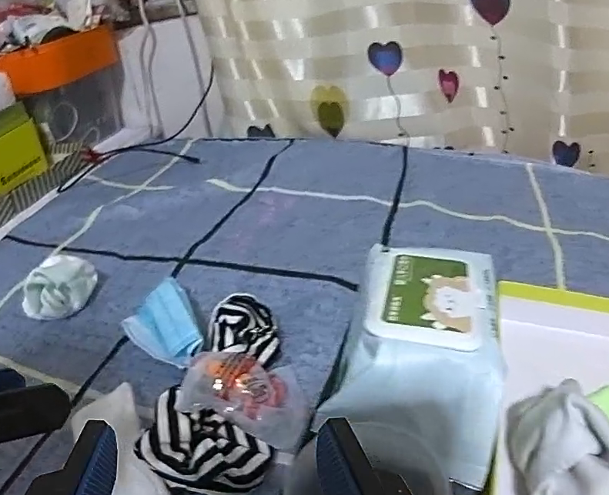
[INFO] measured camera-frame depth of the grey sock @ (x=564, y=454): 0.182 m
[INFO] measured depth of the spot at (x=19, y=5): 0.649 m
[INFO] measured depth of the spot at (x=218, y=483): 0.221 m
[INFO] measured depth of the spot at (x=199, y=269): 0.411 m
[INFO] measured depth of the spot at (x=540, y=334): 0.320 m
